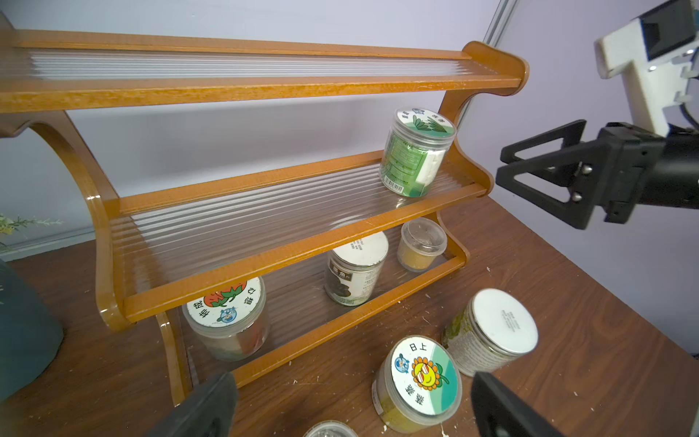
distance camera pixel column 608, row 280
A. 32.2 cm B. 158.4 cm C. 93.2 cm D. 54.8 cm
D

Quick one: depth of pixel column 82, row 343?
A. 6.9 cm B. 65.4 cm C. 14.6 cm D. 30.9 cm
D

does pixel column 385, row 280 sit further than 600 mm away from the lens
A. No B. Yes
A

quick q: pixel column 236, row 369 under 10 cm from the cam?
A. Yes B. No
B

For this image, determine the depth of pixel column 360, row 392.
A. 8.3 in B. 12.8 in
B

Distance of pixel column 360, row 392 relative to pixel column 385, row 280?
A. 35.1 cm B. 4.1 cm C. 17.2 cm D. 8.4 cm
C

